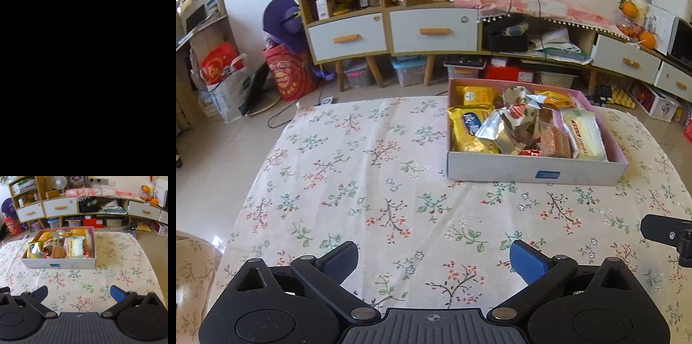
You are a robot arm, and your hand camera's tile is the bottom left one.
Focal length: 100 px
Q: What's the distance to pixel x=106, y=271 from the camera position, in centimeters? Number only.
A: 28.6
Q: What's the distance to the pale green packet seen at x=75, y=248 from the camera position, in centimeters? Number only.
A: 28.3
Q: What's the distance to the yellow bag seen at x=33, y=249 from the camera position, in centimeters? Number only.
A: 28.9
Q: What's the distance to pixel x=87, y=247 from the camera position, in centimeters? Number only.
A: 31.2
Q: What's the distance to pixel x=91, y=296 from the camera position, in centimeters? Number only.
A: 23.3
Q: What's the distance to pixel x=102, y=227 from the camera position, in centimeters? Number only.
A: 109.0
